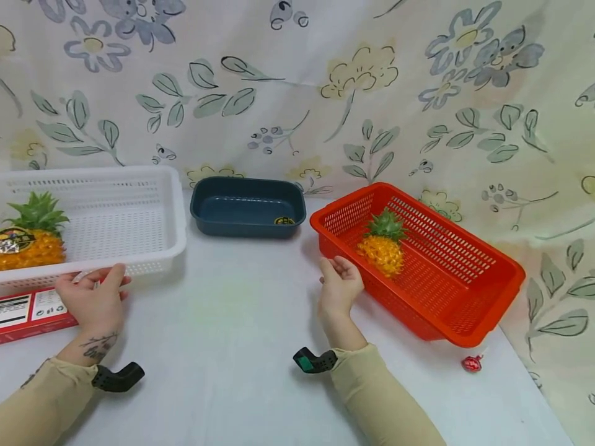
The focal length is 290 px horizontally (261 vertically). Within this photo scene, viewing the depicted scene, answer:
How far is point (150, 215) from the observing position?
617 millimetres

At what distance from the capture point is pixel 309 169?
68.7 cm

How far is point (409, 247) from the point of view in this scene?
2.258ft

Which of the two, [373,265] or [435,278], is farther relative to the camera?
[435,278]

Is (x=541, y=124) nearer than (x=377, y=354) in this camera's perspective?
No

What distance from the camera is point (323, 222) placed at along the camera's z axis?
0.58 metres

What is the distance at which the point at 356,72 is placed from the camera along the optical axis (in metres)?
0.51

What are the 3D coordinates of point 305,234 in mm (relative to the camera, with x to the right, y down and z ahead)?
(17, 29, 670)

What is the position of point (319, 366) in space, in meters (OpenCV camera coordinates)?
(0.030, 0.222, 0.407)

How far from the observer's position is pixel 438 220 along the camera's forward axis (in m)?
0.64

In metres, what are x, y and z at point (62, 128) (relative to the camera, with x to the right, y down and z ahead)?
(-0.446, -0.199, 0.529)

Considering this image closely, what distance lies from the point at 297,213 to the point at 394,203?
229 mm

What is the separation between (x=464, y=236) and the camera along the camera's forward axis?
610 millimetres

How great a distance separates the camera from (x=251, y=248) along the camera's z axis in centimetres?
62.1

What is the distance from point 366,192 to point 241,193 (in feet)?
0.98

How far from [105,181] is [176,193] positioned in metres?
0.20

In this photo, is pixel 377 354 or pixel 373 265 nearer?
pixel 377 354

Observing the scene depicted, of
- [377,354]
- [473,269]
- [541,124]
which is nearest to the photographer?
[377,354]

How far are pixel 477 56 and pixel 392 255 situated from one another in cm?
41.5

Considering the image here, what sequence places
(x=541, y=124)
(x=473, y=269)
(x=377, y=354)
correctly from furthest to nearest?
(x=473, y=269) > (x=541, y=124) > (x=377, y=354)

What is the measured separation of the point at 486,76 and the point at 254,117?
1.467 feet

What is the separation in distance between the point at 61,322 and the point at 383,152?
0.69 metres

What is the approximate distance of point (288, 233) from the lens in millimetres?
664
